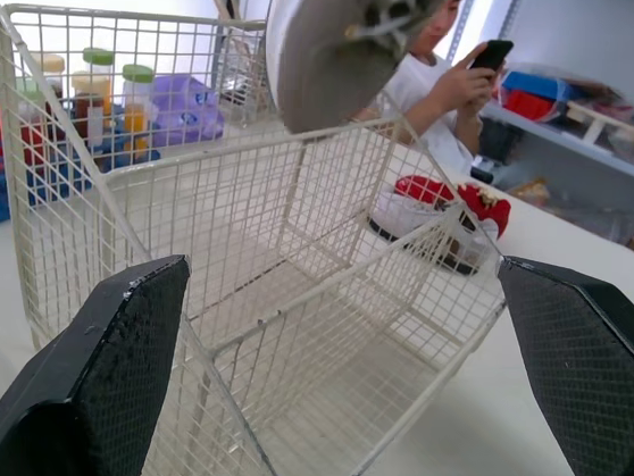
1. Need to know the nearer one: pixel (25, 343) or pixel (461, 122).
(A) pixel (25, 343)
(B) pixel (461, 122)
A
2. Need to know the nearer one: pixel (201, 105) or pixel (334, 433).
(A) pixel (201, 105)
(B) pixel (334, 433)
B
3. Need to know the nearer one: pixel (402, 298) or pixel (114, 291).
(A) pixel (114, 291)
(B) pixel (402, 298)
A
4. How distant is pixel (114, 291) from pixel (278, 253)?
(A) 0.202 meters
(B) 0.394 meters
B
